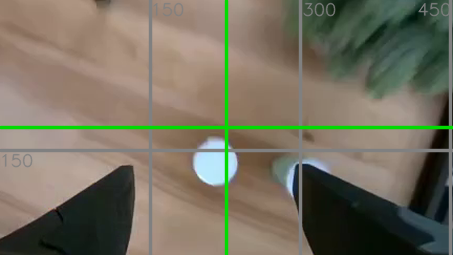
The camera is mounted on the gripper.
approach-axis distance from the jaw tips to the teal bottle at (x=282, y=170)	5 inches
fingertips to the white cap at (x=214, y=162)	4 inches
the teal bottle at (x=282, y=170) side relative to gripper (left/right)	right
